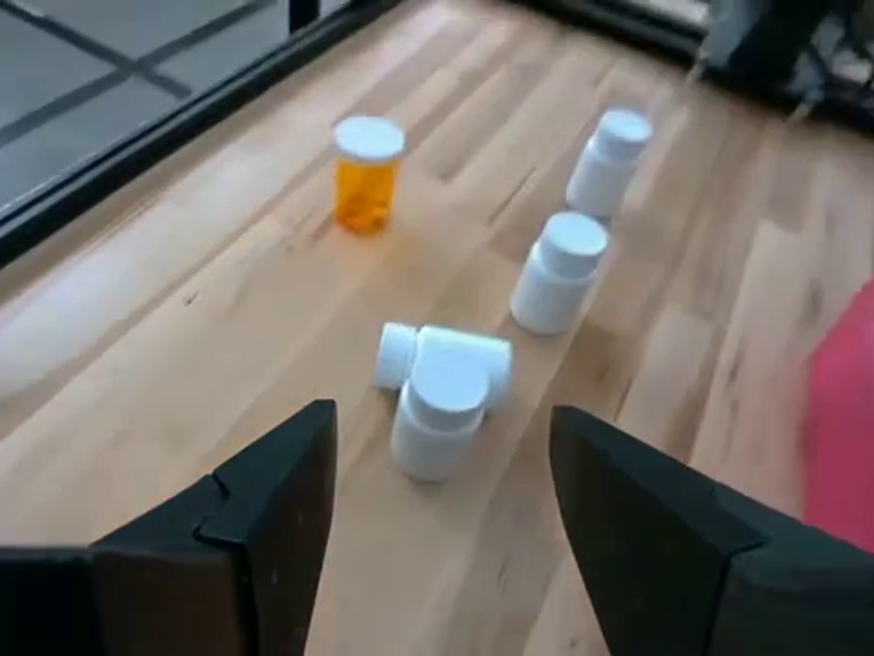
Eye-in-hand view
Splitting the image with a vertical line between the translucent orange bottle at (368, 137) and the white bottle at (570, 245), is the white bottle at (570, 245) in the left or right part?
right

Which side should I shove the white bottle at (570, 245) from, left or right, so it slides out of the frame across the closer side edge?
left

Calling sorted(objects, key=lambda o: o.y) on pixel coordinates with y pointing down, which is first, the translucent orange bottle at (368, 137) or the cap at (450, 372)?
the translucent orange bottle

